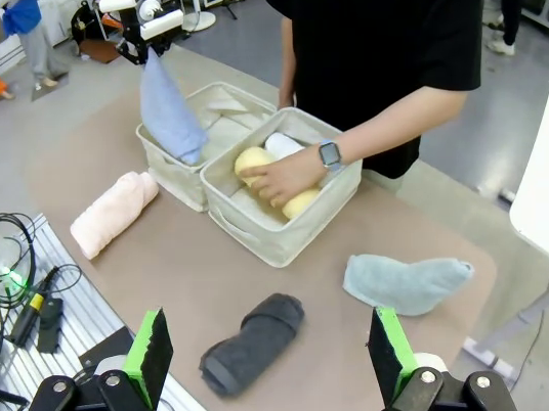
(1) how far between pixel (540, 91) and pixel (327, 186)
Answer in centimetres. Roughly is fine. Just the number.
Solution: 310
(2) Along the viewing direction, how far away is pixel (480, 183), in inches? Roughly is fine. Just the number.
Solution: 79
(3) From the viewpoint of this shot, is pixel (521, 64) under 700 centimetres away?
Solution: yes
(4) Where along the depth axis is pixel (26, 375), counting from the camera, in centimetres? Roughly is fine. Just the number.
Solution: 72
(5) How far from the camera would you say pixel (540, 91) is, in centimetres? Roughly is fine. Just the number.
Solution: 257
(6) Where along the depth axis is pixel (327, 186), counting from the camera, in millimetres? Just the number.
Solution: 669
